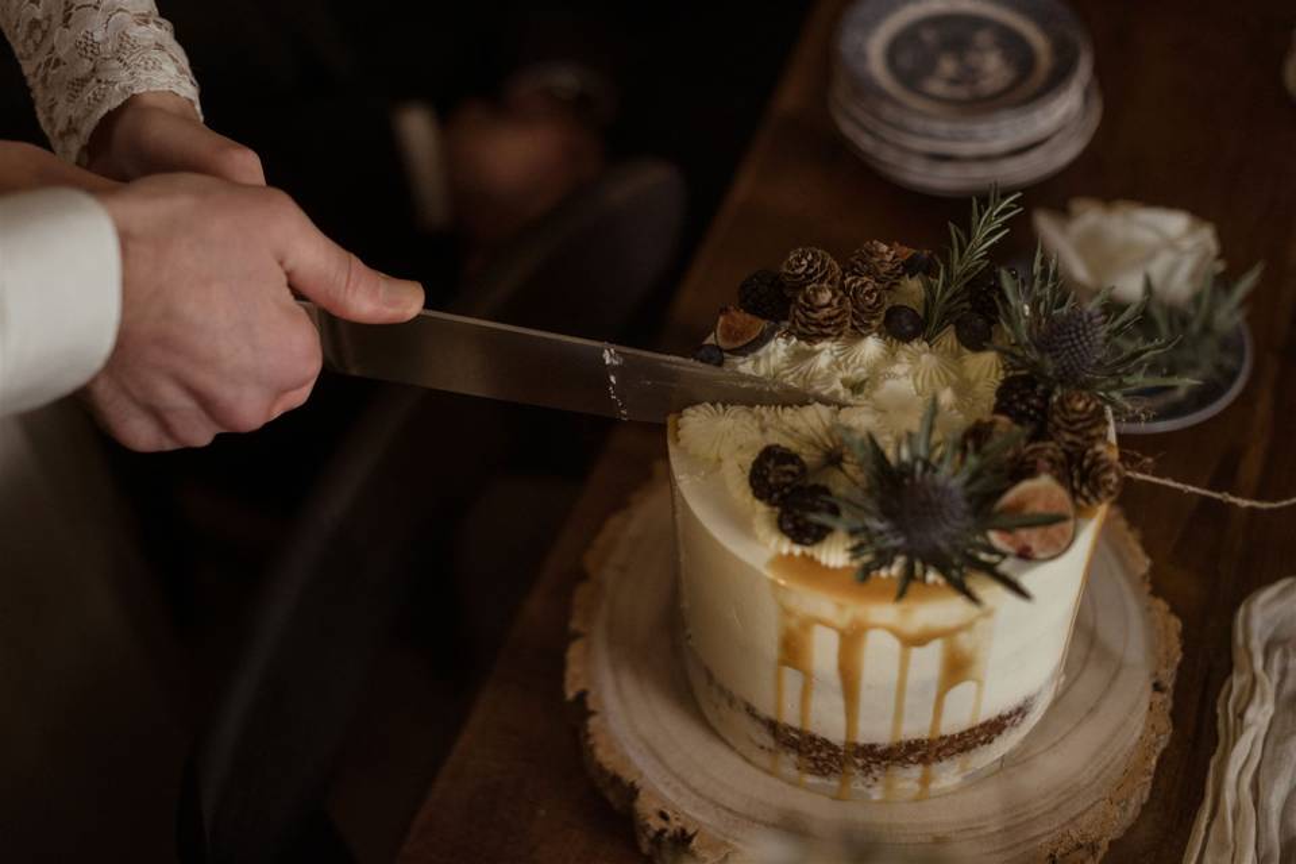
Q: How much distance separates the camera from the rosemary sprig at pixel (964, 261) (m)? Answer in JSON.
A: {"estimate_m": 0.85}
Q: Report the depth value at the fig slice at pixel (1033, 505). Answer in m. Answer in JSON.
A: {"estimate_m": 0.77}
Q: How far does the camera sit from the knife (m)? Answer in JSON.
A: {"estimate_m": 0.87}
Q: depth from camera for the white frosted cake at pixel (893, 519)
Answer in m. Answer in JSON.
A: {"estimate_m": 0.77}
Q: pixel (296, 311) or pixel (540, 668) nearer to camera
Answer in JSON.
A: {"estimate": "pixel (296, 311)"}
Q: Judging from the image, how far is the knife at pixel (537, 365) from the white frosted cake at pixel (893, 519) (m)? Answer in JSON.
A: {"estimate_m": 0.18}
